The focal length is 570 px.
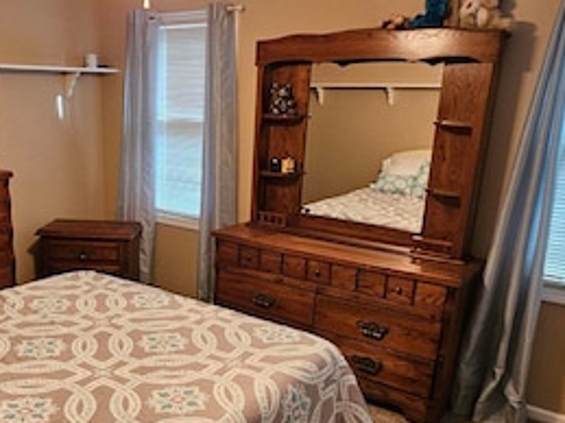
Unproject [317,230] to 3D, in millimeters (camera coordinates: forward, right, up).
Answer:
(3297, 161, -125)

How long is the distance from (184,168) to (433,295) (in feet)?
6.29

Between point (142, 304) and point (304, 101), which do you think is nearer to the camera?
point (142, 304)

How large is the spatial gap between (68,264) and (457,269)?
237 centimetres

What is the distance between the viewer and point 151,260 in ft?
13.5

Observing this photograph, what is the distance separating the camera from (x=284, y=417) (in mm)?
1736

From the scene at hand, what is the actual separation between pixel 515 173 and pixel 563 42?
0.55m

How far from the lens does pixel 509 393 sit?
286 cm

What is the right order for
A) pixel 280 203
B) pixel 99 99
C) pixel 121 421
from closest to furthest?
pixel 121 421
pixel 280 203
pixel 99 99

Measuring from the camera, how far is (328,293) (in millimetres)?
2972

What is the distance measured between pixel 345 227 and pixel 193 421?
1873 millimetres

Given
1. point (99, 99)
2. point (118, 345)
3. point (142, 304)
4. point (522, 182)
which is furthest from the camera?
point (99, 99)

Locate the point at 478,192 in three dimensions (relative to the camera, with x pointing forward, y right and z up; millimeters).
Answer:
(3042, 914, 63)

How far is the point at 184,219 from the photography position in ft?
13.0

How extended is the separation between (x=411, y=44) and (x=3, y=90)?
8.02 ft

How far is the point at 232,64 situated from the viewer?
11.7 ft

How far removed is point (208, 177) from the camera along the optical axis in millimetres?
3621

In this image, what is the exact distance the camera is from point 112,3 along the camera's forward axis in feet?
13.3

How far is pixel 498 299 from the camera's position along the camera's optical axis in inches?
115

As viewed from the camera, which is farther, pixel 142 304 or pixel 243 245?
pixel 243 245

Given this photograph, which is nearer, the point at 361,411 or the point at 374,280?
the point at 361,411

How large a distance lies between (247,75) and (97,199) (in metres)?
1.57

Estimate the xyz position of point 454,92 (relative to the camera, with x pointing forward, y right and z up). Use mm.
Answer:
(2881, 744, 517)
